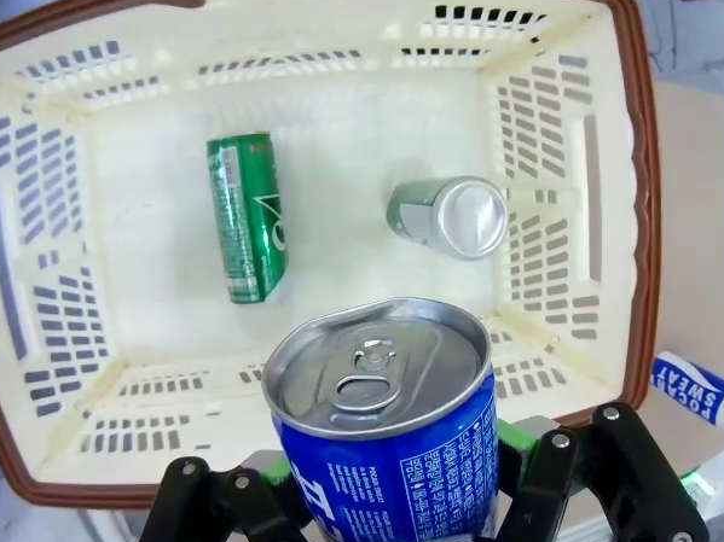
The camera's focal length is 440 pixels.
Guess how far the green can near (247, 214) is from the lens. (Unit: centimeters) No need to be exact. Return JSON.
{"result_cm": 32}
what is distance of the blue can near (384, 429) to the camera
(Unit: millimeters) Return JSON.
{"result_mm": 82}
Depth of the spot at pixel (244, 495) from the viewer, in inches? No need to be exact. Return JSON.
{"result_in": 4}
